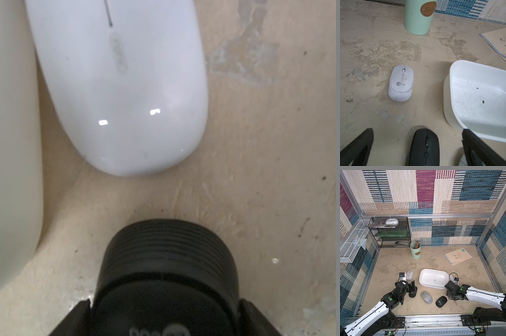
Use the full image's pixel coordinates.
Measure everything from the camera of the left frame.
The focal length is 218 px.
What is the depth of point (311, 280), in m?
0.103
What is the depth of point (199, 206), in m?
0.104
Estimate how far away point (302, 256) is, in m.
0.103
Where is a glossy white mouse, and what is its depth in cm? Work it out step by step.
Location: (126, 84)
Opposite edges: (49, 92), (205, 68)
Apparent span = √((205 − 49)² + (92 − 68)²) = 158 px
Actual span ≈ 5.6 cm
Depth = focal length × actual span ÷ apparent span = 218 × 5.6 ÷ 158 = 7.7 cm
